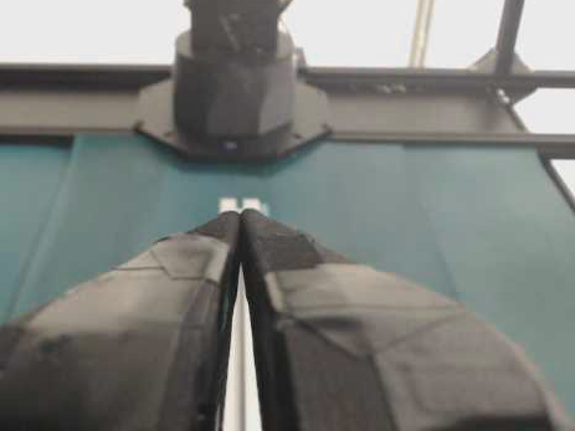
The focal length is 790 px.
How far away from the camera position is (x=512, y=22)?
97.6 centimetres

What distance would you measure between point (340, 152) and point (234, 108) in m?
0.12

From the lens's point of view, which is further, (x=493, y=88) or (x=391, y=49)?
(x=391, y=49)

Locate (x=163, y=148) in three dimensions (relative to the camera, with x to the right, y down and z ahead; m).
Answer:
(-0.127, -0.068, 0.801)

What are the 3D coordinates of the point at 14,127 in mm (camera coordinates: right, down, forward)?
(-288, -93, 817)

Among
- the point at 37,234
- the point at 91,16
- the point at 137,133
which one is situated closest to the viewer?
the point at 37,234

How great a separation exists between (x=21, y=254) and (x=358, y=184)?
31.3 centimetres

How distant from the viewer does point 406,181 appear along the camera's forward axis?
761 mm

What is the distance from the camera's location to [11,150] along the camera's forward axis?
0.79 meters

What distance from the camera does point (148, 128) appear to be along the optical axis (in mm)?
818

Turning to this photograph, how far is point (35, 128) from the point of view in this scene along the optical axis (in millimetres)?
819

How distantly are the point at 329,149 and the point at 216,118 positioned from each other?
4.76 inches

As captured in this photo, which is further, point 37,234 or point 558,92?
point 558,92

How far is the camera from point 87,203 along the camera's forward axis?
70.5cm

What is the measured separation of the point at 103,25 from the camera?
1.18 metres

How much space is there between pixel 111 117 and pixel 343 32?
1.540 feet

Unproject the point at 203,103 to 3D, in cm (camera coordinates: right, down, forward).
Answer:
(-8.4, -11.1, 78.2)

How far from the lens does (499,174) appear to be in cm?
78.1

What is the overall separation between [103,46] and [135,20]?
68 mm

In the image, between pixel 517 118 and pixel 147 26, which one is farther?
pixel 147 26

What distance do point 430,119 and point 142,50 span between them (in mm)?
511

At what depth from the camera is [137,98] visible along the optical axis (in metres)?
0.92

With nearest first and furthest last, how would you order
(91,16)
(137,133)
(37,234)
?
(37,234) → (137,133) → (91,16)
